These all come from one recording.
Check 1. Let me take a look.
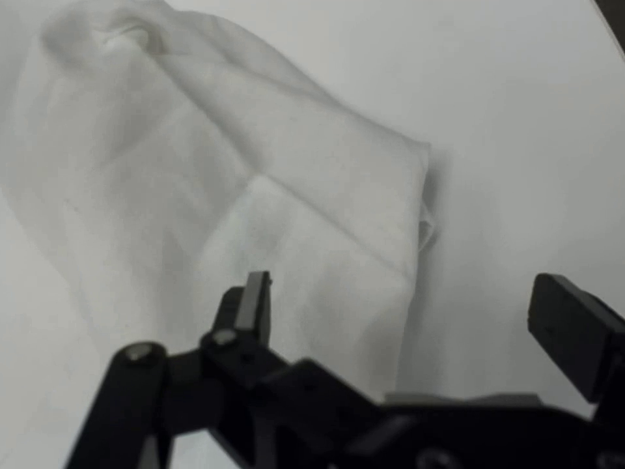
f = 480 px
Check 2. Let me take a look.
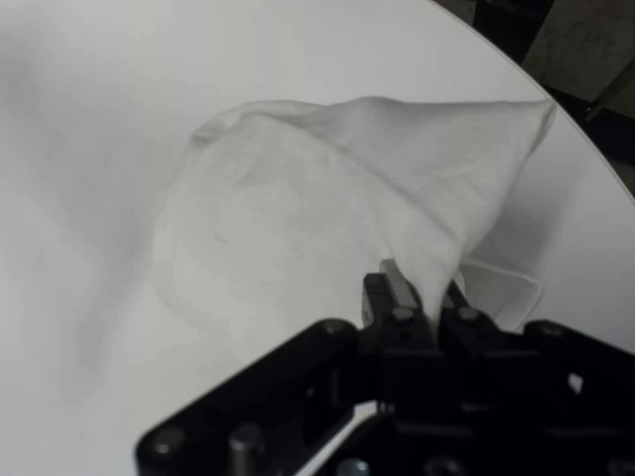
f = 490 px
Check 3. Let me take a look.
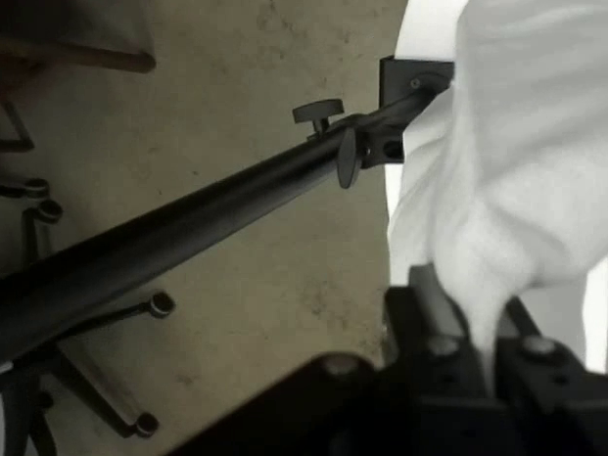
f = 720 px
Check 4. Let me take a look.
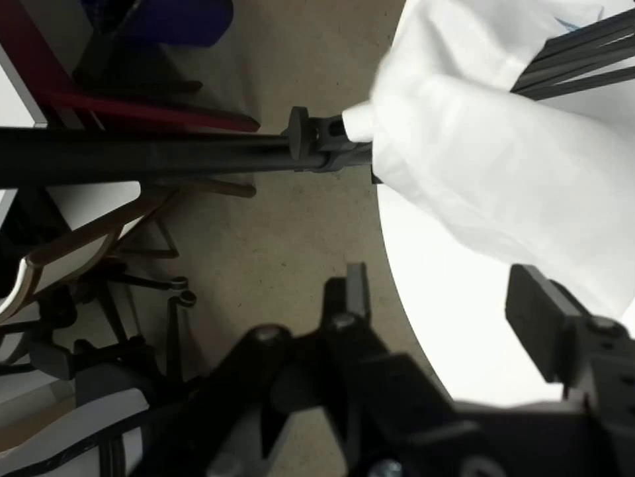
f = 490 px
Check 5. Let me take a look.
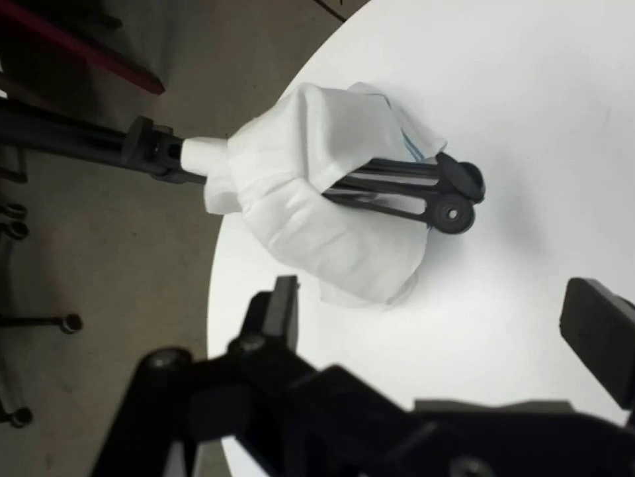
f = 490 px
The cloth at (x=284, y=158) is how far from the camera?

0.32 meters

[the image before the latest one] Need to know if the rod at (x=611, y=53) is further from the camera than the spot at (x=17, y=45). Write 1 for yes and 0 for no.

0

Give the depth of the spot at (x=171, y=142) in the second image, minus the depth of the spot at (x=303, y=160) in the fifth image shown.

0.05 meters

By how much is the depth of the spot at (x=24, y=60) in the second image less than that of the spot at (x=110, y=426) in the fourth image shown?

0.97 meters

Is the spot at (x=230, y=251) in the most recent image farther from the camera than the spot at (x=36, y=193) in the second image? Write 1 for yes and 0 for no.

1

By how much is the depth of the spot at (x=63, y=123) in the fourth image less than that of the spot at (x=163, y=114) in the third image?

0.45 meters

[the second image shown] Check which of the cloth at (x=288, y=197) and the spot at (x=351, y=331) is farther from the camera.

The cloth at (x=288, y=197)

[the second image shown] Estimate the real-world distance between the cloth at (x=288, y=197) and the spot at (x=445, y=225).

0.06 meters

